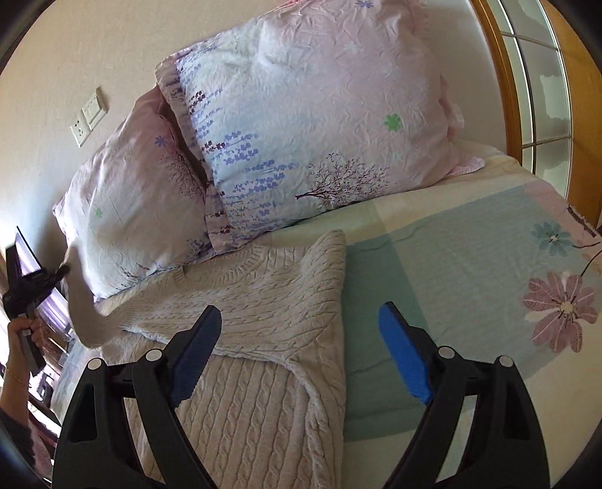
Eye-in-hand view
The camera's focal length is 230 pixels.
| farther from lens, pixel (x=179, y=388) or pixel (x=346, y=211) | pixel (x=346, y=211) |
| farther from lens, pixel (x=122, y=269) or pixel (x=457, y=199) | pixel (x=122, y=269) |
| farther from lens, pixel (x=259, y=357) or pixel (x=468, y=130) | pixel (x=468, y=130) |
